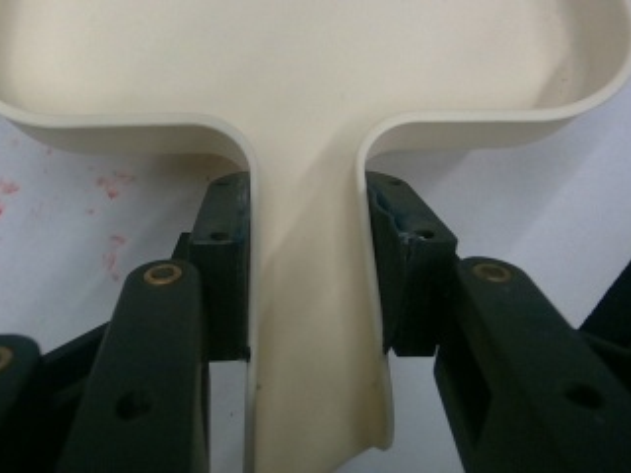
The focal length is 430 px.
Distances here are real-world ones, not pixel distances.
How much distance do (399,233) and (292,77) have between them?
68 millimetres

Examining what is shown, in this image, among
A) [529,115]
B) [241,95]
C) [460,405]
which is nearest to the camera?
[460,405]

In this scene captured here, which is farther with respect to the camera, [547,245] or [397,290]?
[547,245]

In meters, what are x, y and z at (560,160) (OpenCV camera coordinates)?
(0.084, -0.026, 0.154)

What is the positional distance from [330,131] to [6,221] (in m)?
0.111

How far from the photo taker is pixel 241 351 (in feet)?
0.261

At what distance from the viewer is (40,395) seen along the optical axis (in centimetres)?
5.5

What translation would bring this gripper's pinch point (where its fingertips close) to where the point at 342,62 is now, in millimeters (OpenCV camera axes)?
(11, -47, 19)

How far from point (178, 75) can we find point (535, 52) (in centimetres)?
10.4

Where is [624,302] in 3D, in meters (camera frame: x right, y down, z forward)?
(0.105, 0.023, 0.154)

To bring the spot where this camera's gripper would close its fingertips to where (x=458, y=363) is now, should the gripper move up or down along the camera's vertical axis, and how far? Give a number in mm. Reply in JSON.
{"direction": "down", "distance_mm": 26}

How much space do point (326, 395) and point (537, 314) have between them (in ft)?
0.171

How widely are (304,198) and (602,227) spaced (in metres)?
0.111

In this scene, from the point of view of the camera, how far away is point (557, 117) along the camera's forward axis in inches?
3.96

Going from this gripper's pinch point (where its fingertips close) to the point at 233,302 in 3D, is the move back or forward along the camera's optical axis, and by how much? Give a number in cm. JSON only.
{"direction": "back", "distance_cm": 3.3}

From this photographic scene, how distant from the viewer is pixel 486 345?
0.207 feet

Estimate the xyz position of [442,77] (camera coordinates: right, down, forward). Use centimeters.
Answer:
(3.6, -4.6, 12.6)

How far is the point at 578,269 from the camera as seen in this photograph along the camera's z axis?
153 mm

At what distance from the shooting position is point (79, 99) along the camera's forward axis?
0.118 meters

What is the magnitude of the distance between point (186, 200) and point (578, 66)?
0.120 metres

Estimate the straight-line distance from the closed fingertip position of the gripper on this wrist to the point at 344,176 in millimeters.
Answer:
16

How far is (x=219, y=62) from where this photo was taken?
0.411 ft

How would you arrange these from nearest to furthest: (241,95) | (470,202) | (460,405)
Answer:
(460,405), (241,95), (470,202)

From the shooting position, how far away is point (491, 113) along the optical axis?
99 millimetres

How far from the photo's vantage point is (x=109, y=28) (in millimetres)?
125

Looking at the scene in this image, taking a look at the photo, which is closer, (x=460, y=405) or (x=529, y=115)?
(x=460, y=405)

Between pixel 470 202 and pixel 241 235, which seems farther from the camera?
pixel 470 202
